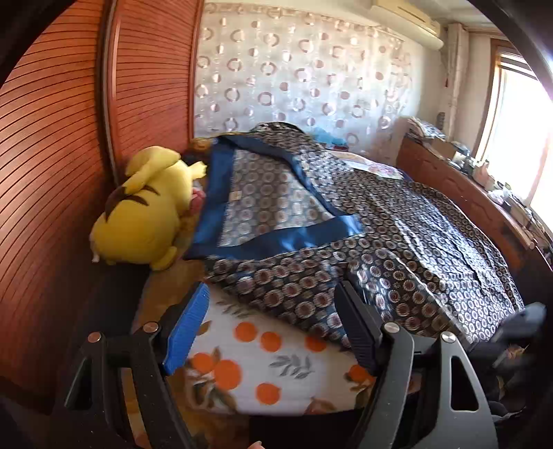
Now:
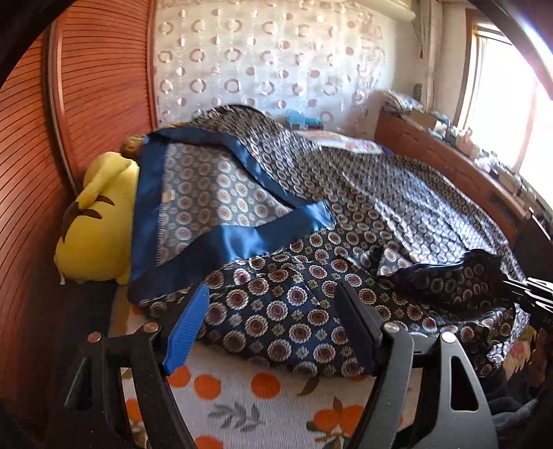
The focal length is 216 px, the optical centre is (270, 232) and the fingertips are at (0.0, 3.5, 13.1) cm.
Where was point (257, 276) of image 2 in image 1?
[306, 263]
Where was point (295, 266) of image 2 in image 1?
[334, 260]
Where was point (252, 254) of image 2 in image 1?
[302, 246]
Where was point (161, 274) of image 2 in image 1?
[222, 257]
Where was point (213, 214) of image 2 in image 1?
[271, 217]
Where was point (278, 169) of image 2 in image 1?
[321, 184]
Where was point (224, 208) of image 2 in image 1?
[281, 212]
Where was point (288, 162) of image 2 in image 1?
[328, 179]
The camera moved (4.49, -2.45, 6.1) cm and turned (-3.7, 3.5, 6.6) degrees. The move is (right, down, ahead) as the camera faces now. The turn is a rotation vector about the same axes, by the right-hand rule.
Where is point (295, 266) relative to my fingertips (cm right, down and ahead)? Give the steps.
Match in image 1: (334, 260)
Lens distortion: too large to triangulate
Depth by eye: about 20.0 cm
Right of the camera: about 2.3 cm
Down from the camera: about 3.3 cm
From the fingertips = (right, down, depth) - fingertips = (2.3, 3.3, 20.0) - (0.0, 3.5, 13.1) = (2.3, -0.2, 6.9) cm
Would closing now pinch that exact spot? no
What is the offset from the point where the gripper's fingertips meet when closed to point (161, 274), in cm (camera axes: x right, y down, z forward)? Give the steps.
Match in image 1: (222, 257)
Lens distortion: too large to triangulate
Depth by eye: about 17.0 cm
Right of the camera: about -9.6 cm
Down from the camera: about 3.7 cm
From the fingertips = (right, down, depth) - fingertips = (-9.6, 3.7, 17.0) - (0.0, 3.5, 13.1) = (-9.6, 0.2, 3.9) cm
Would closing now pinch that exact spot? no
